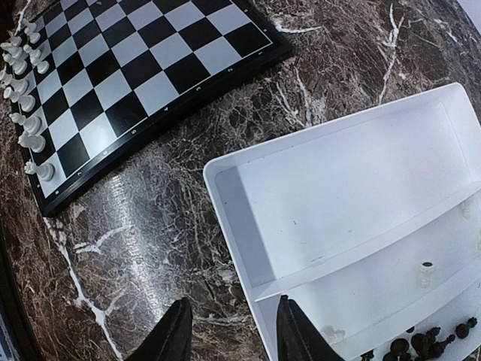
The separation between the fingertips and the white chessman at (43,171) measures 0.210 meters.
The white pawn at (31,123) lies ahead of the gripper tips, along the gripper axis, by 0.143 meters.
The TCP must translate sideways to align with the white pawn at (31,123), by 0.205 meters left.
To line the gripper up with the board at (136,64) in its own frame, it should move 0.091 meters left and 0.094 meters up.
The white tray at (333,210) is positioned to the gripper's right.
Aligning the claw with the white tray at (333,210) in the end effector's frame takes 0.081 meters right and 0.021 meters down.
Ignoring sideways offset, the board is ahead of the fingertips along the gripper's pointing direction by 0.174 meters.
